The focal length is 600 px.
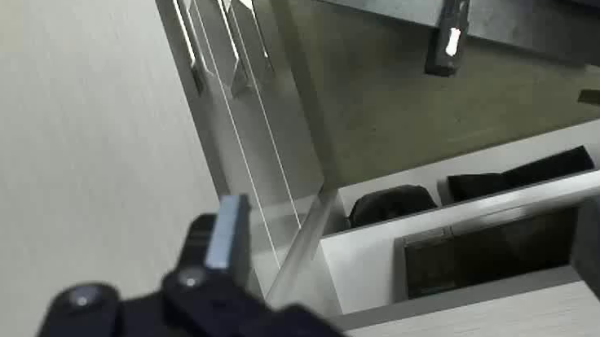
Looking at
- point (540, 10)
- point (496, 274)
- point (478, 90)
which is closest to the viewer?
point (540, 10)

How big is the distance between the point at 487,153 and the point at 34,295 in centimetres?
105.6

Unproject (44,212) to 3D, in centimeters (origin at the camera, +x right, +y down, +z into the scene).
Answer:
(-28.8, 5.0, 67.7)

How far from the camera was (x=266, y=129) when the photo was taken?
42.21 inches

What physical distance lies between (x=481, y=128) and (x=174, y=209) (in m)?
1.080

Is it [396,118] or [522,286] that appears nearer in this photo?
[522,286]

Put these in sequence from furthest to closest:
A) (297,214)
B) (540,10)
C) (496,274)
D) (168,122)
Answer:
(297,214) > (496,274) > (168,122) > (540,10)

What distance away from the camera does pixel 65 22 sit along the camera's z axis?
0.635 meters

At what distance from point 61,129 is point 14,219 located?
124mm

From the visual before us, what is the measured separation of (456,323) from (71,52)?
483 millimetres

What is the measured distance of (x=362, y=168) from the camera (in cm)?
161.5

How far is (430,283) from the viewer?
83.7cm

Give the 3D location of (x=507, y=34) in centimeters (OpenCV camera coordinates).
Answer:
(16.1, -10.4, 46.2)

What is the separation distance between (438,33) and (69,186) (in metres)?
0.437

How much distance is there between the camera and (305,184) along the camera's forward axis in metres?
1.356

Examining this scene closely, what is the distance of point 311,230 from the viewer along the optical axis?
116.9 centimetres

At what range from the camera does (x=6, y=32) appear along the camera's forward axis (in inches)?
25.60

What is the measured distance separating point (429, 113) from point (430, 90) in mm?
59

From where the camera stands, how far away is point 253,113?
99.5cm

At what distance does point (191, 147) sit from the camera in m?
0.632

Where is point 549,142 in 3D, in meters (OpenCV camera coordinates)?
(0.565, -0.059, 1.351)

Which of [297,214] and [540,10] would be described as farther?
[297,214]
